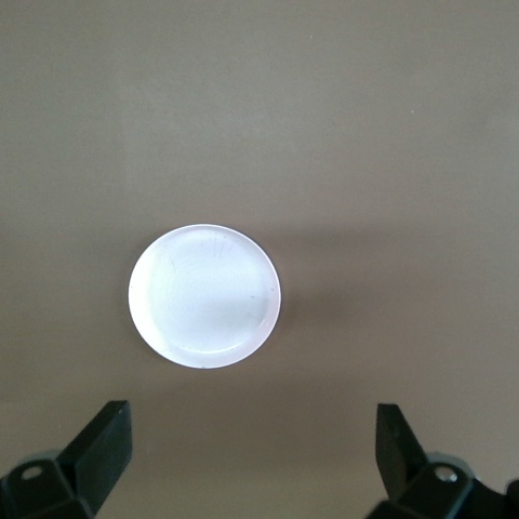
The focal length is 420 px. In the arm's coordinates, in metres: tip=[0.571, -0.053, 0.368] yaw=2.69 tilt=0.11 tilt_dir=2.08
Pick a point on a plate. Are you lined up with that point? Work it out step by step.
Plate: pixel (204, 289)
Where the gripper would land: (248, 258)
Gap right in the picture ≈ -0.055 m
Gap up in the picture ≈ -0.039 m
Picture right, in the arm's axes = (cos(yaw), sin(yaw)) = (cos(2.69), sin(2.69)) = (-0.900, 0.436)
Picture up, in the arm's axes = (-sin(yaw), cos(yaw)) = (-0.436, -0.900)
Move = gap right · picture right + gap up · picture up = -0.055 · (-0.900, 0.436) + (-0.039) · (-0.436, -0.900) = (0.067, 0.011) m
New position = tip + move = (0.571, -0.053) + (0.067, 0.011) = (0.638, -0.042) m
Distance to move = √(0.067² + 0.011²) = 0.068 m
Lined up (within 0.02 m)? 0.068 ≥ 0.02, so no
